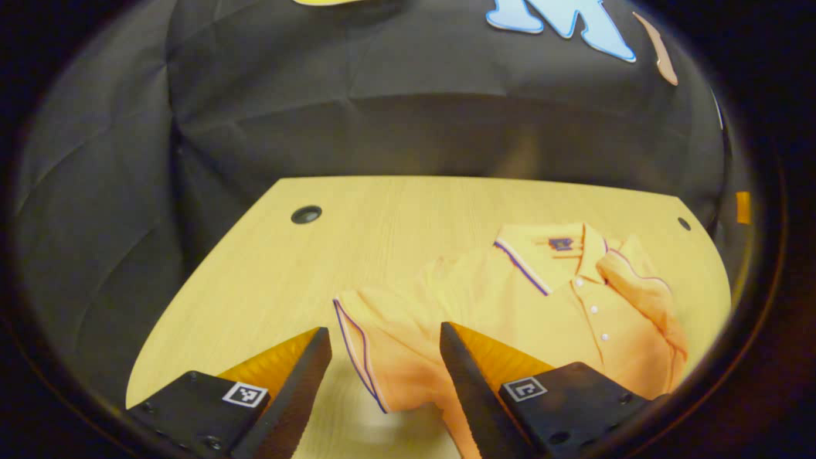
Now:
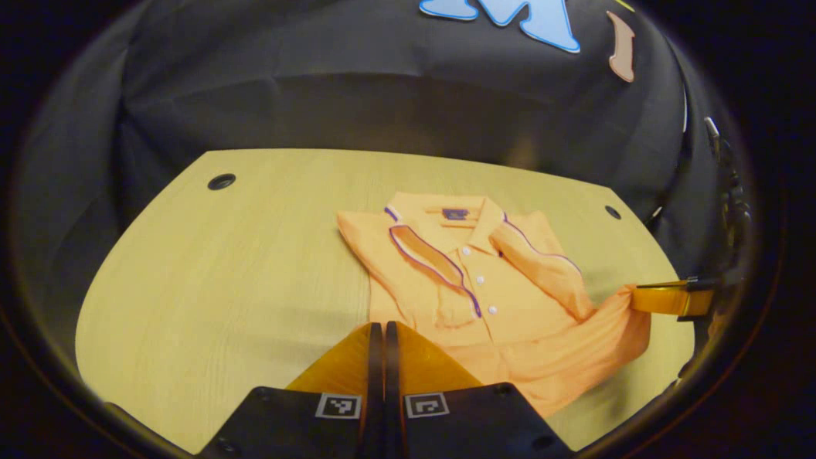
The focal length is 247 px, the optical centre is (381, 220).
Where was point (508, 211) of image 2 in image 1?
[605, 236]
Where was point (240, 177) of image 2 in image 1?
[327, 209]
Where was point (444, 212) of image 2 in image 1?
[551, 242]
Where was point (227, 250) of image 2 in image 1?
[330, 294]
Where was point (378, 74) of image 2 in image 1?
[461, 94]
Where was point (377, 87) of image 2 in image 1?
[462, 108]
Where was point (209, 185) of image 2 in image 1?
[293, 219]
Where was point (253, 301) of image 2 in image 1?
[373, 354]
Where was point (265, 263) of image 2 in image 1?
[380, 309]
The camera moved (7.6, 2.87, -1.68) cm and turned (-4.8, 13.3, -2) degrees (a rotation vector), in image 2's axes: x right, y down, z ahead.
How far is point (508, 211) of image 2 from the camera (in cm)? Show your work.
Same point in image 1: (605, 236)
Lens distortion: too large to triangulate
Depth: about 39.3 cm
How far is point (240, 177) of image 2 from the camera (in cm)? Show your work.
Same point in image 1: (327, 209)
Lens distortion: too large to triangulate
Depth: about 41.5 cm
